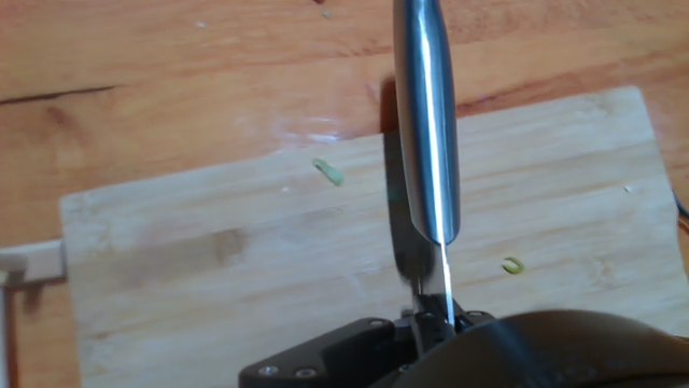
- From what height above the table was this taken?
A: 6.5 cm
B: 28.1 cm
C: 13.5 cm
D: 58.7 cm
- B
